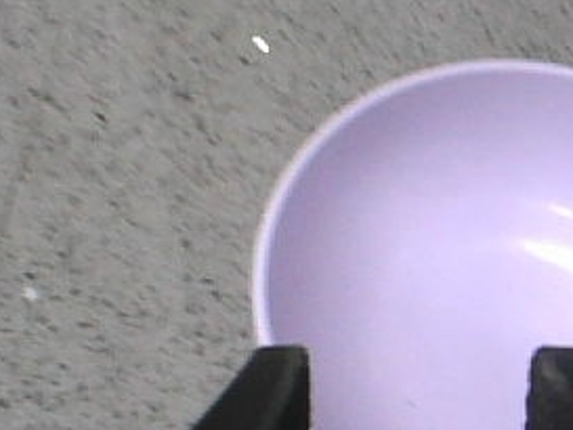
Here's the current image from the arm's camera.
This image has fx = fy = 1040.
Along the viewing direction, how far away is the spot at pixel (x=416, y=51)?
Approximately 35.1 centimeters.
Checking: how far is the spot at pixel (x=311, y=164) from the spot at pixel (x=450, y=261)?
Around 5.5 centimeters, point to point.
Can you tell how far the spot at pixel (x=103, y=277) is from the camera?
I'd say 30.8 centimeters.
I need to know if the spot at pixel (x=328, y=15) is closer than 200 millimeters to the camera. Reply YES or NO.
NO.
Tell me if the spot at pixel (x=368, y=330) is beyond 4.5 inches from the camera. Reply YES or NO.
YES.
